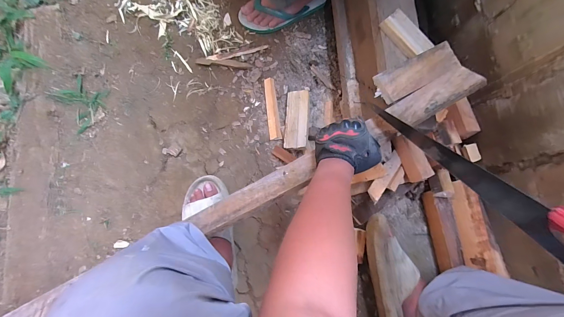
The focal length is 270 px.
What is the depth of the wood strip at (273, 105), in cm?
75.5
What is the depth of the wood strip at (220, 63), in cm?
77.4
